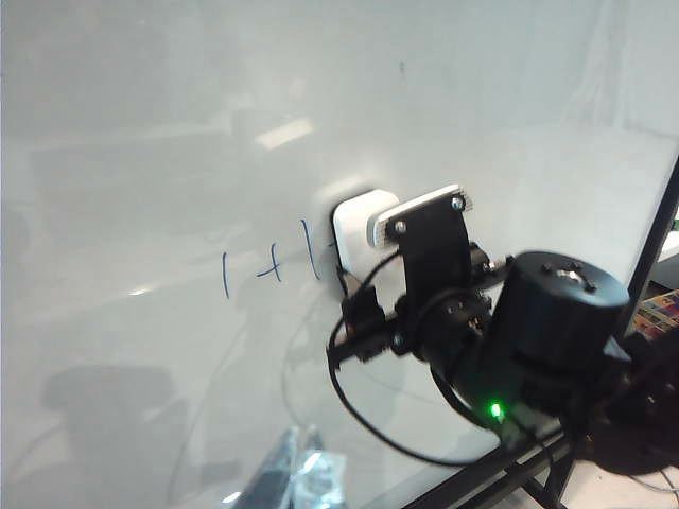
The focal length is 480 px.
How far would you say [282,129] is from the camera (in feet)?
1.146

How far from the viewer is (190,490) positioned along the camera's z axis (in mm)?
445

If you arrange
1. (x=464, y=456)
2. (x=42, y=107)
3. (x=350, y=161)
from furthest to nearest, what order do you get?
(x=464, y=456)
(x=350, y=161)
(x=42, y=107)

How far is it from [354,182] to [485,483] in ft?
2.113

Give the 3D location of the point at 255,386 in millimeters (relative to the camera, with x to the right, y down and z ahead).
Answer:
(-84, 118, 435)

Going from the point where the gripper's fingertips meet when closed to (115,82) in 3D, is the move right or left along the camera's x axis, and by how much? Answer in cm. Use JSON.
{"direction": "left", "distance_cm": 12.7}

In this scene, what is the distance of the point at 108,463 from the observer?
385 mm

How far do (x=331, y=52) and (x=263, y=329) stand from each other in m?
0.228

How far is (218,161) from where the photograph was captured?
0.333m

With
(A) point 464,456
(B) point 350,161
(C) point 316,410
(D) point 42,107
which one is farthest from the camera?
(A) point 464,456

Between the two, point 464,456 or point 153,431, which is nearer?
point 153,431

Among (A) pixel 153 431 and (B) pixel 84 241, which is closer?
(B) pixel 84 241

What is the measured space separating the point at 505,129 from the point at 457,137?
2.54 inches

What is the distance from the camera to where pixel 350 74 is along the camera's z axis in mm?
361

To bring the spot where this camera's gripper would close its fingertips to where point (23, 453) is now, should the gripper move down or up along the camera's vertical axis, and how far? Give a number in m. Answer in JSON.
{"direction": "down", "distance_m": 0.103}

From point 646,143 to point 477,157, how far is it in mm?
305

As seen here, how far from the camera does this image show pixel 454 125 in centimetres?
44.0

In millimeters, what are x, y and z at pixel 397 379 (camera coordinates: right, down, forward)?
(55, 140, 545)

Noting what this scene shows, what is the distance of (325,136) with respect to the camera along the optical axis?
370 mm

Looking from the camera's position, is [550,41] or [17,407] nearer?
[17,407]

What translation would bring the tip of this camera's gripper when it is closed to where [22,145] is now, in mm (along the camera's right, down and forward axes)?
(-173, -100, 176)

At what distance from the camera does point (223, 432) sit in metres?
0.437

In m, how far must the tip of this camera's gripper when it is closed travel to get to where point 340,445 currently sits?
0.483

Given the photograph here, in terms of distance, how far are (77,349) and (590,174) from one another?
1.874 ft

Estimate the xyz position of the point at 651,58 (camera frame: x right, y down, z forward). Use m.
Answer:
(0.353, -0.230, 0.562)

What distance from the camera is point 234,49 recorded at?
310mm

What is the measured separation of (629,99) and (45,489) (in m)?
0.697
